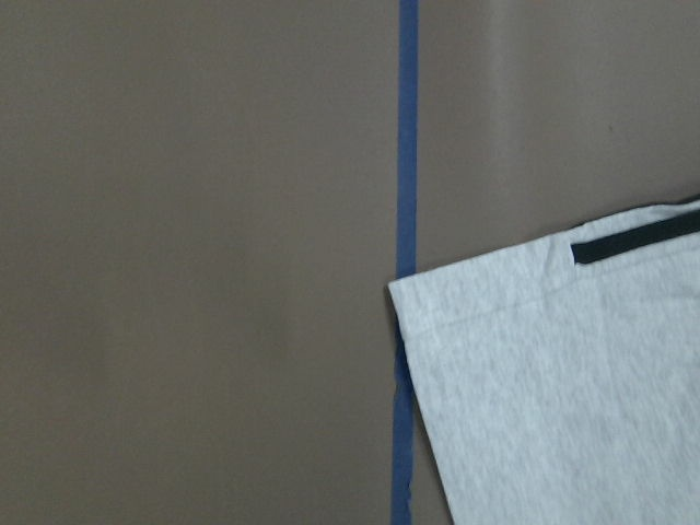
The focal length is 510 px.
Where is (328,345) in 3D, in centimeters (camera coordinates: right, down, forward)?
(-1.0, 3.7, 23.7)

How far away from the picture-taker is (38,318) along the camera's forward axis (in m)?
0.21

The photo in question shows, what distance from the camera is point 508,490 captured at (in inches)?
9.70

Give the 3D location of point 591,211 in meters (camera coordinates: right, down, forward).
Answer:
(0.131, -0.029, 0.277)

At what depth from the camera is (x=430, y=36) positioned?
10.58 inches

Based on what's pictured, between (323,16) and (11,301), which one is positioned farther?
(323,16)

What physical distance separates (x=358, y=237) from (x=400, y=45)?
0.10 metres

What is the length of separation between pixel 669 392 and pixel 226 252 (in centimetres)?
24.1

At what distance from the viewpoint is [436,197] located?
0.848ft

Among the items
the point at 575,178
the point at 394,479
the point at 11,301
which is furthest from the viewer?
the point at 575,178

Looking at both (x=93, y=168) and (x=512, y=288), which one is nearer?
(x=93, y=168)

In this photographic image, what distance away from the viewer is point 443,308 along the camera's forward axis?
0.25m

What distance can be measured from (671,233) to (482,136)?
12.2 cm

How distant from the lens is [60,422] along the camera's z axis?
8.24 inches

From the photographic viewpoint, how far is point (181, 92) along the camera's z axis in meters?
0.24

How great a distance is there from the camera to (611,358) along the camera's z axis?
268 mm

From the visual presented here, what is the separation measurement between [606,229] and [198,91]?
223mm

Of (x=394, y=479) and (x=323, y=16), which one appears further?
(x=323, y=16)

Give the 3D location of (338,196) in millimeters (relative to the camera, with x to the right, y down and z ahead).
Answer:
(-6, -34, 247)

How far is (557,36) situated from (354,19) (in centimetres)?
11.7

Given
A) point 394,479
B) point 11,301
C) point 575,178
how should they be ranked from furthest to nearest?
1. point 575,178
2. point 394,479
3. point 11,301

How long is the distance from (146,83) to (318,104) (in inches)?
3.17

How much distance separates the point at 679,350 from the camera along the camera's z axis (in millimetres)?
273
